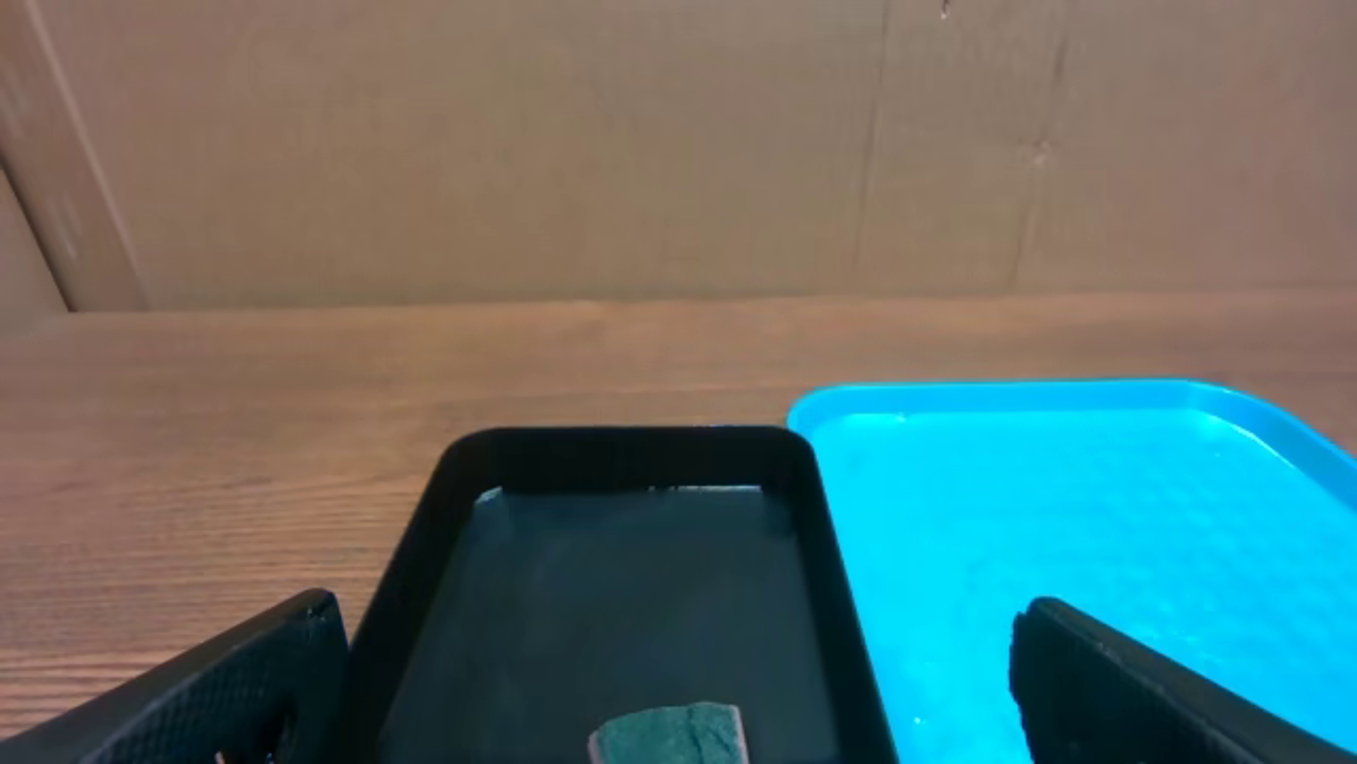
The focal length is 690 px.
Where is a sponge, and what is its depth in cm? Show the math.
Position in the image: (685, 733)
Edges: (594, 733), (743, 733)
Size in the image = 743 - 594 = 149 px
True size: about 5.0 cm
Distance from the camera = focal length * true size / size in the image = 690 * 5.0 / 149 = 23.2 cm
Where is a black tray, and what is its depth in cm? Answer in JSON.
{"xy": [615, 584], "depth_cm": 31.6}
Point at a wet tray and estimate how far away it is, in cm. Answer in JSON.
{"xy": [1137, 497], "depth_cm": 36.6}
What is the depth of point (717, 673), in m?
0.27
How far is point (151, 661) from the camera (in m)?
0.29
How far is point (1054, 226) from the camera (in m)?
0.59
